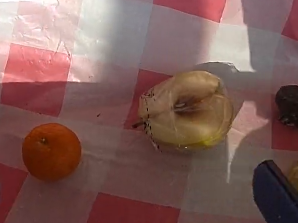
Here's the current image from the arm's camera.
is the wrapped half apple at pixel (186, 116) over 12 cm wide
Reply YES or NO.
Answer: NO
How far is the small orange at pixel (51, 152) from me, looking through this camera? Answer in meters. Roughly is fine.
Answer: approximately 0.20 m
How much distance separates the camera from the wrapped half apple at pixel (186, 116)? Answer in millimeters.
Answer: approximately 199 mm
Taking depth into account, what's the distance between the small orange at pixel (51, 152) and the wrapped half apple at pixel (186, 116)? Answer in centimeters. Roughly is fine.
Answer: approximately 9 cm
